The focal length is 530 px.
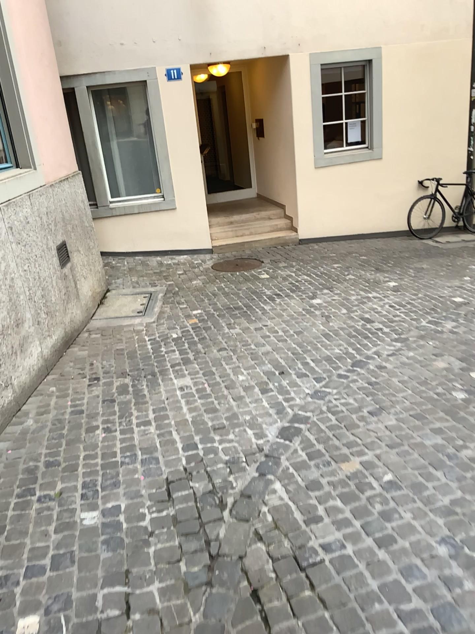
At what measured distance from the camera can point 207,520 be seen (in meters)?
2.35

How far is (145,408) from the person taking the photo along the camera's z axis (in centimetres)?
338

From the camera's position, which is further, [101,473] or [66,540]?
[101,473]

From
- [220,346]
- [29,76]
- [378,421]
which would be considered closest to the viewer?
[378,421]

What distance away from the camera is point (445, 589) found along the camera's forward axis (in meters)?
1.83

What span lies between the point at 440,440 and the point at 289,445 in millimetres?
786

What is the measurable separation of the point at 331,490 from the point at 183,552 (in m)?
0.73

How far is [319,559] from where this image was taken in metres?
2.03

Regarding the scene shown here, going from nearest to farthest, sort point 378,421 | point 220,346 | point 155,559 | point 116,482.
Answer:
point 155,559 → point 116,482 → point 378,421 → point 220,346

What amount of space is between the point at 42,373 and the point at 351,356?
2.34 metres

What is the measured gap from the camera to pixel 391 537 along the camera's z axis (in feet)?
6.88

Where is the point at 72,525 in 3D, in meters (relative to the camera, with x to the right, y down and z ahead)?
(-0.74, 0.96, 2.36)

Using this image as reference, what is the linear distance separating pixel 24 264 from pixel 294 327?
2266 mm

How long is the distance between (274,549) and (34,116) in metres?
4.40

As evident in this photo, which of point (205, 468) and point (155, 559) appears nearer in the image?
point (155, 559)

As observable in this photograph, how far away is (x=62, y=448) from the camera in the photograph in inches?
118

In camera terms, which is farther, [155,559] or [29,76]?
[29,76]

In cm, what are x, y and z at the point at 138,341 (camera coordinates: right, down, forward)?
(-84, 27, 455)

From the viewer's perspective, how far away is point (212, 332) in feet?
15.1

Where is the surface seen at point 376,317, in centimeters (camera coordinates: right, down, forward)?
(128, 6, 484)

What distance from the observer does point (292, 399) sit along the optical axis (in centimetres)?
338

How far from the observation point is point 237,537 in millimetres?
2219

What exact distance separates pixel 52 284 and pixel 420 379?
3.07 metres
